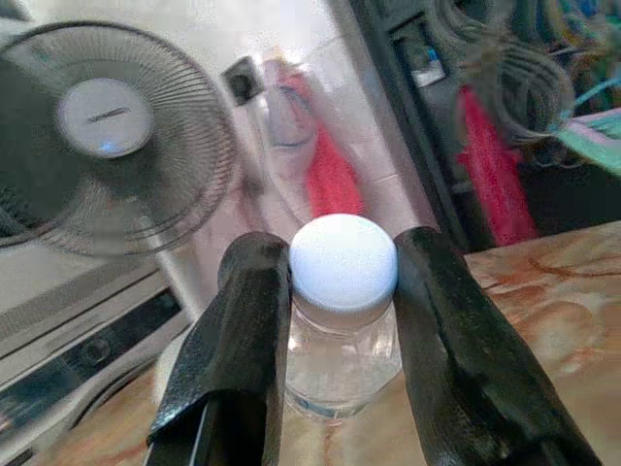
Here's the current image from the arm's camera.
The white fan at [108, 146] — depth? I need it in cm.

Approximately 56.5 cm.

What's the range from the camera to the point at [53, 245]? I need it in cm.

Roughly 54.1 cm from the viewpoint.

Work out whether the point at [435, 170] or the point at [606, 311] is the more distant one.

The point at [435, 170], by depth.

